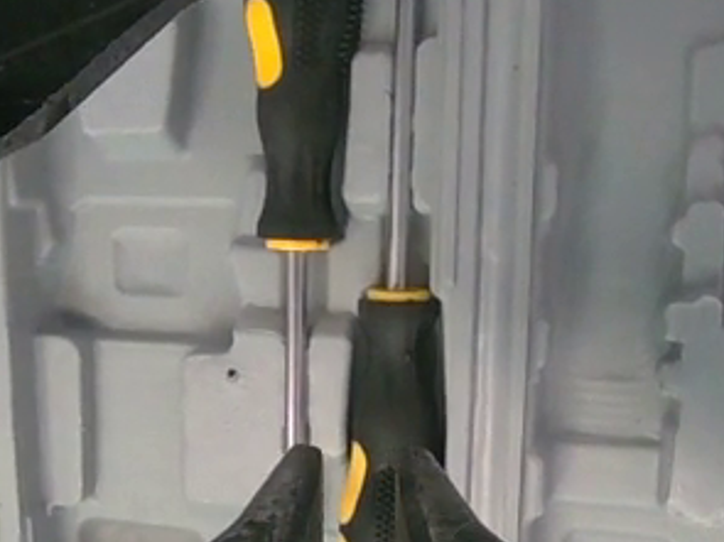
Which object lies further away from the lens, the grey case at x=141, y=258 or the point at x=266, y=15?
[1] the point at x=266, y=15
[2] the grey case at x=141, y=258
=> 2
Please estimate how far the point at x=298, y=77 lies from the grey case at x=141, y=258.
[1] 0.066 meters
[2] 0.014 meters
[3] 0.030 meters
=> 1
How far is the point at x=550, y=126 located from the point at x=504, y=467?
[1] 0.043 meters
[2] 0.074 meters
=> 2
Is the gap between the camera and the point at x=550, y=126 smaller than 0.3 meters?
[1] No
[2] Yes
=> 2
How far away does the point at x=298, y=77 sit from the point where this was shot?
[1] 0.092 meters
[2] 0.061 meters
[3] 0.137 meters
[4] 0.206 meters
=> 4
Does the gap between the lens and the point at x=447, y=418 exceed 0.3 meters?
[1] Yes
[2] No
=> 2
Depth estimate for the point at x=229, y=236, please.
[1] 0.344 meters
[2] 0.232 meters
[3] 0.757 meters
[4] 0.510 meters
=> 2
